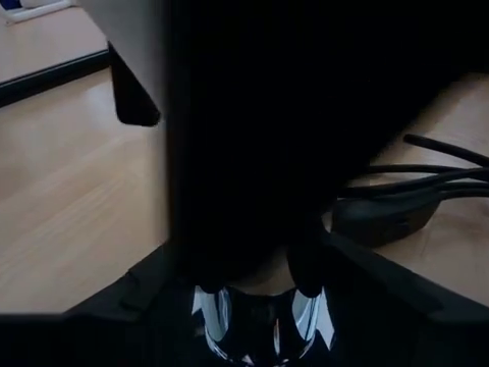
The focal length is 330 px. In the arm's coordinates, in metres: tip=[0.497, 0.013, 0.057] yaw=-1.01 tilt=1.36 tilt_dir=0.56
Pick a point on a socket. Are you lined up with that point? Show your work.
Socket: pixel (260, 321)
Going straight down, the gripper lands at: (249, 339)
Error right in the picture ≈ 0.000 m
Error up in the picture ≈ -0.020 m (measured parallel to the ground, though from here the point appears above the landing spot)
Picture right, in the arm's axes = (cos(yaw), sin(yaw)) = (cos(-1.01), sin(-1.01)) = (0.532, -0.847)
Picture up, in the arm's axes = (-sin(yaw), cos(yaw)) = (0.847, 0.532)
Move = error right × picture right + error up × picture up = 0.000 × (0.532, -0.847) + (-0.020) × (0.847, 0.532) = (-0.017, -0.011) m
Goal = tip + move = (0.497, 0.013) + (-0.017, -0.011) = (0.480, 0.002) m
Distance to move = √((-0.017)² + (-0.011)²) = 0.02025 m
Lined up (within 0.02 m)? 0.02025 ≥ 0.02, so no
